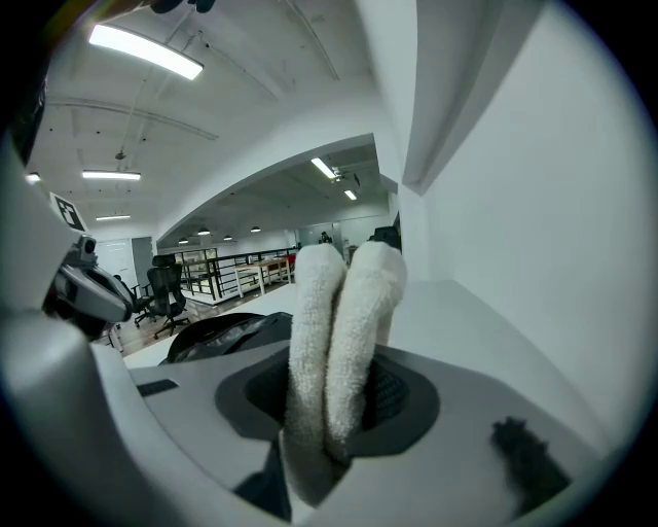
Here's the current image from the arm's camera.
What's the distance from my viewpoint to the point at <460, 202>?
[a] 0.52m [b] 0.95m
[a] 0.52m
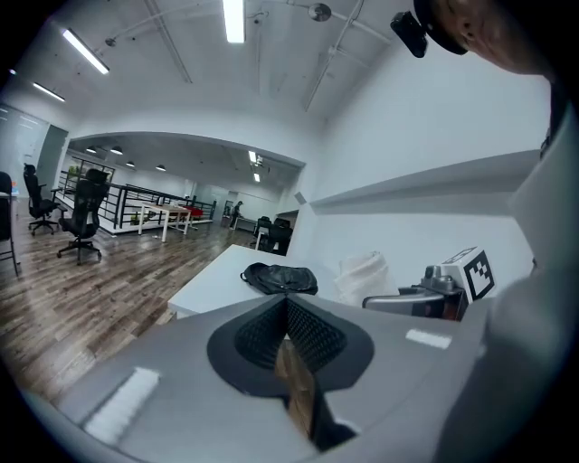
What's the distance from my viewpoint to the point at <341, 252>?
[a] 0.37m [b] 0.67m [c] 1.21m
[c] 1.21m
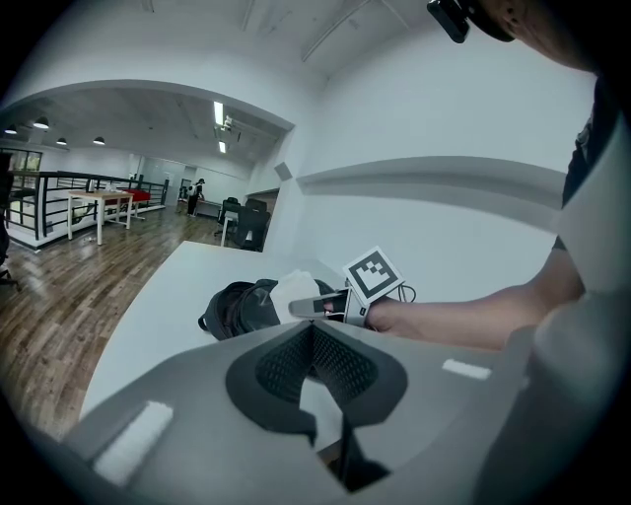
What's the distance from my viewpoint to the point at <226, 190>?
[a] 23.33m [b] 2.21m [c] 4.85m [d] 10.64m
[c] 4.85m
